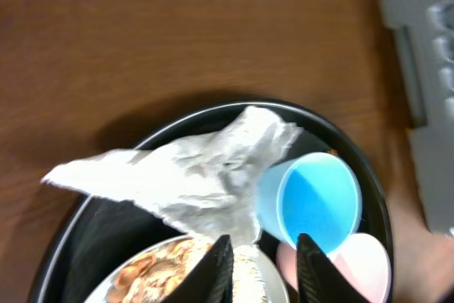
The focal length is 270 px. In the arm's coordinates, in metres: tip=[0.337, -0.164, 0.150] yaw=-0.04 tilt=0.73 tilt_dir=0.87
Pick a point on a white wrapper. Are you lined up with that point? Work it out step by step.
White wrapper: at (188, 180)
Where the gripper would land, going straight down: (180, 208)
Gap right in the picture ~ 0.006 m
Gap up in the picture ~ 0.022 m
Picture right, in the arm's axes = (cos(yaw), sin(yaw)) = (cos(-0.04), sin(-0.04)) = (0.999, -0.040)
Picture up, in the arm's axes = (-sin(yaw), cos(yaw)) = (0.040, 0.999)
Move = gap right * picture right + gap up * picture up = 0.006 * (0.999, -0.040) + 0.022 * (0.040, 0.999) = (0.007, 0.022) m
Target = tip + move = (0.337, -0.164) + (0.007, 0.022) = (0.344, -0.142) m
Length of the move = sqrt(0.007**2 + 0.022**2) = 0.023 m
Lined up (within 0.02 m)? 0.023 >= 0.02, so no
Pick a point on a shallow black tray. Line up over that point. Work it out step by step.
Shallow black tray: at (110, 230)
Where the gripper would land, going straight down: (180, 208)
Gap right in the picture ~ -0.049 m
Gap up in the picture ~ -0.016 m
Picture right, in the arm's axes = (cos(yaw), sin(yaw)) = (cos(-0.04), sin(-0.04)) = (0.999, -0.040)
Picture up, in the arm's axes = (-sin(yaw), cos(yaw)) = (0.040, 0.999)
Move = gap right * picture right + gap up * picture up = -0.049 * (0.999, -0.040) + (-0.016) * (0.040, 0.999) = (-0.050, -0.014) m
Target = tip + move = (0.337, -0.164) + (-0.050, -0.014) = (0.287, -0.178) m
Length of the move = sqrt((-0.050)**2 + (-0.014)**2) = 0.052 m
Lined up to begin with (within 0.02 m)? 0.052 >= 0.02, so no
